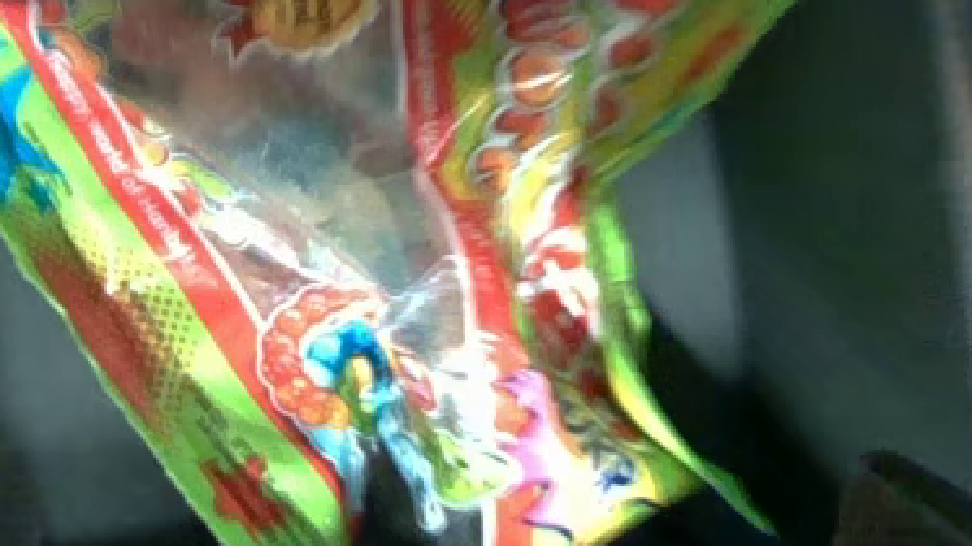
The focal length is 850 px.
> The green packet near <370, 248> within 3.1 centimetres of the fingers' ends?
nope
